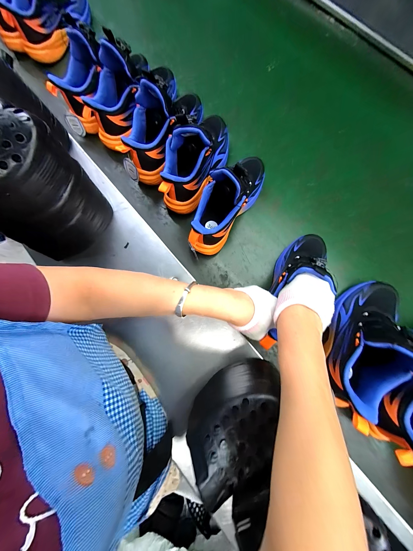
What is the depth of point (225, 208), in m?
0.344
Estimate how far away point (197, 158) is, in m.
0.365
